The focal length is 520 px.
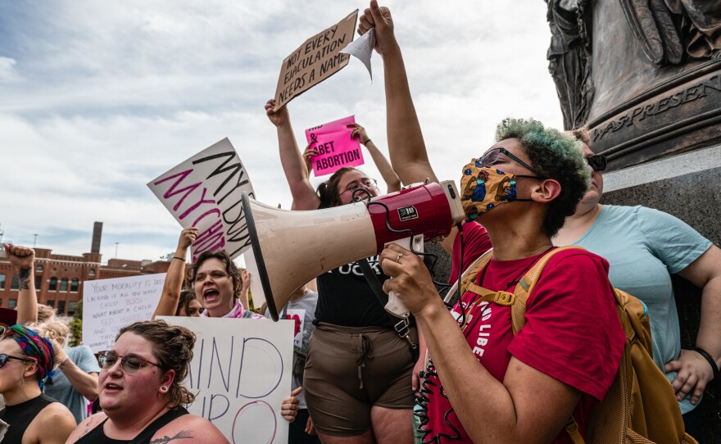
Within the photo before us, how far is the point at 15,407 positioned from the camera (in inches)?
134

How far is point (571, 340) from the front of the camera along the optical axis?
49.8 inches

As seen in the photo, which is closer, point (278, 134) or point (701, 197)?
point (701, 197)

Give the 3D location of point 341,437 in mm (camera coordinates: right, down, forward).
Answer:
(-97, 1082, 2611)

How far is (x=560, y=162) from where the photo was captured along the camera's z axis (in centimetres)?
170

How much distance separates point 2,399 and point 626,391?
3.85 meters

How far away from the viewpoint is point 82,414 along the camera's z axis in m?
4.55

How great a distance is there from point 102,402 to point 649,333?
2.35 meters

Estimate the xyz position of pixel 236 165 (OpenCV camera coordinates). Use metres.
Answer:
(-1.19, -0.55, 4.97)

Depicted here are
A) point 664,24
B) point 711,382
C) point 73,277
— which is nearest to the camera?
point 711,382

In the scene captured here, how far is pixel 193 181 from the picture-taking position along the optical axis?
4918 millimetres

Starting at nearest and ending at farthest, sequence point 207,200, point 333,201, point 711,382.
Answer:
1. point 711,382
2. point 333,201
3. point 207,200

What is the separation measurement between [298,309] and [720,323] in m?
2.70

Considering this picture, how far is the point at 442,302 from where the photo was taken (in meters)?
1.46

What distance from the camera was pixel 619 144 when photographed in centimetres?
384

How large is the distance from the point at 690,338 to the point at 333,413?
172cm

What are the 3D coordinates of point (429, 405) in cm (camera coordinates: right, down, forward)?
(22, 58, 165)

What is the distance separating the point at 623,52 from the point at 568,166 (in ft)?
10.5

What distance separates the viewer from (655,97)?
373 cm

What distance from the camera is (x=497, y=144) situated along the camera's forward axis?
179 centimetres

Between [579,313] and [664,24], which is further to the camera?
[664,24]

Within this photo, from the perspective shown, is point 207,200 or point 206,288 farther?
point 207,200

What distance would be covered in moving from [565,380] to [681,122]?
9.51ft
